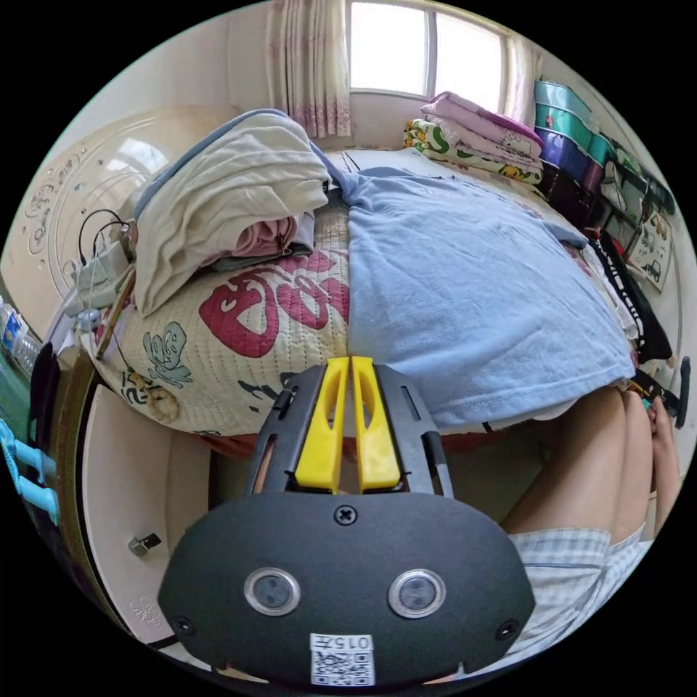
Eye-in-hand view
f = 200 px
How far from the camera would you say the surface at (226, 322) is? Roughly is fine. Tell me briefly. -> Somewhere near 0.19 metres.
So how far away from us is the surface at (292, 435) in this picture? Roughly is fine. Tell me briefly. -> It's roughly 0.07 metres from the lens.
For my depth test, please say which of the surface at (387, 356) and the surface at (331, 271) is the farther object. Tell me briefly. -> The surface at (331, 271) is farther.
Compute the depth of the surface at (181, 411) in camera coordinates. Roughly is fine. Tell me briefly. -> Its depth is about 0.24 metres.
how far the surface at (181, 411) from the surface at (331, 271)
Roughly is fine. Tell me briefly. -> Just about 0.30 metres.
